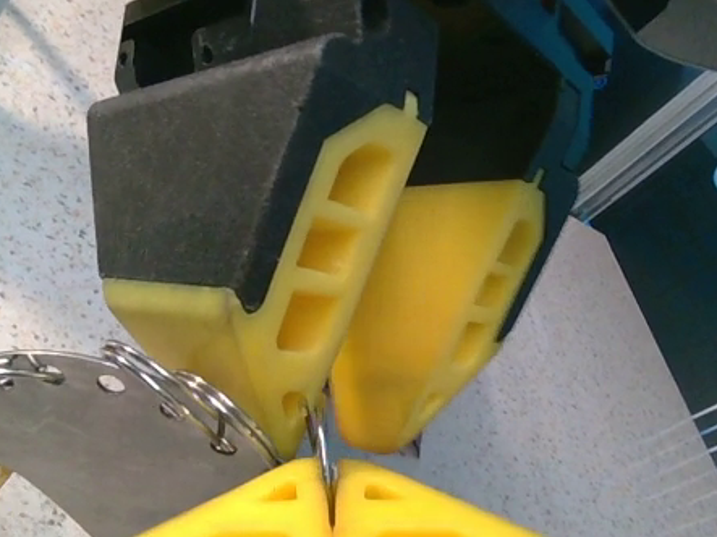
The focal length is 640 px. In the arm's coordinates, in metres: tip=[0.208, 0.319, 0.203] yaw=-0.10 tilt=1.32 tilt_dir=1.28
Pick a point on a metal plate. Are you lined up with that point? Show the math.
Metal plate: pixel (122, 466)
Going straight down, the gripper lands: below the image
Offset right in the image ≈ -0.023 m
Offset up in the image ≈ 0.011 m
Image right, in the arm's axes = (cos(yaw), sin(yaw)) = (cos(-0.10), sin(-0.10)) = (0.995, -0.100)
Image up, in the arm's axes = (-sin(yaw), cos(yaw)) = (0.100, 0.995)
Move = offset right × image right + offset up × image up = -0.023 × (0.995, -0.100) + 0.011 × (0.100, 0.995) = (-0.022, 0.013) m
Target = tip + move = (0.208, 0.319) + (-0.022, 0.013) = (0.186, 0.332) m
Distance to move = √((-0.022)² + 0.013²) = 0.026 m
Lined up (within 0.02 m)? 0.026 ≥ 0.02, so no
